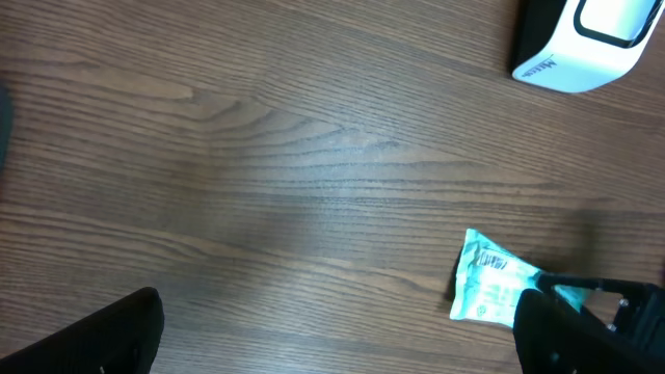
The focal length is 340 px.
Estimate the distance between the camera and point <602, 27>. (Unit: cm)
The image puts point <602, 27> at a depth of 27.7cm.
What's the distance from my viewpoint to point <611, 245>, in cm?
Point <611, 245> is at a depth of 36.9cm.
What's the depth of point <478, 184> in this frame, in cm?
In camera coordinates, point <478, 184> has a depth of 33.5cm.
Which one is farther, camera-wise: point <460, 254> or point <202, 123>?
Depth comparison of point <460, 254> and point <202, 123>: the farther is point <460, 254>.
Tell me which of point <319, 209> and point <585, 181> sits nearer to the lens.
In this photo, of point <319, 209> and point <585, 181>, the one closer to the camera is point <319, 209>.
